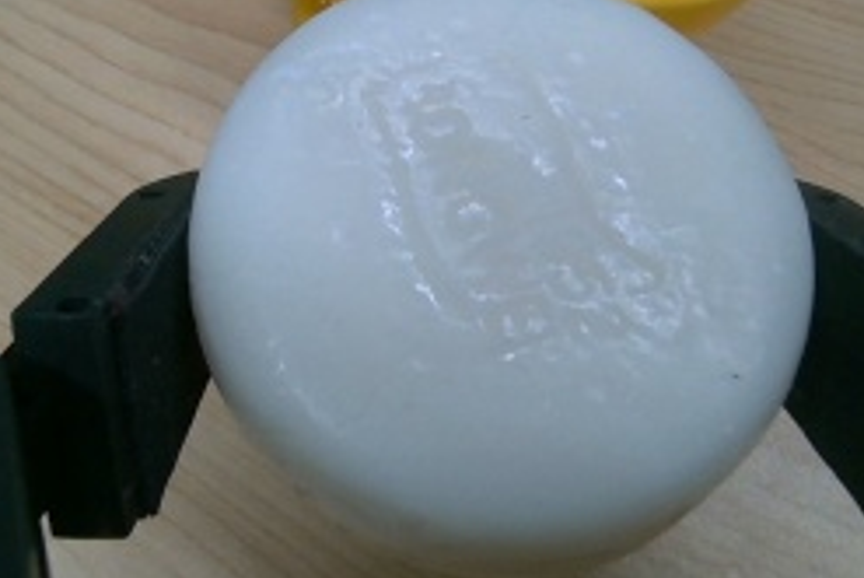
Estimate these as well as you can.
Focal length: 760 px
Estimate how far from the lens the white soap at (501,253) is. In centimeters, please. I'd say 7.2 centimeters.
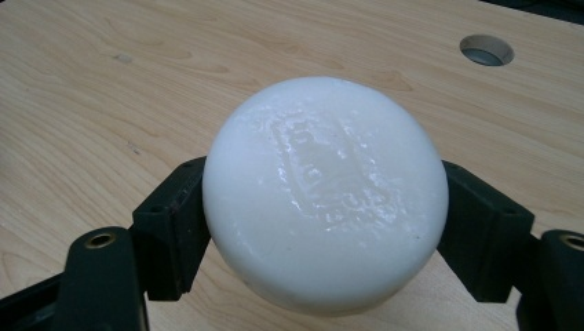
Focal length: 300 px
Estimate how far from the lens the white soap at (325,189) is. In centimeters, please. I'd say 7.3 centimeters.
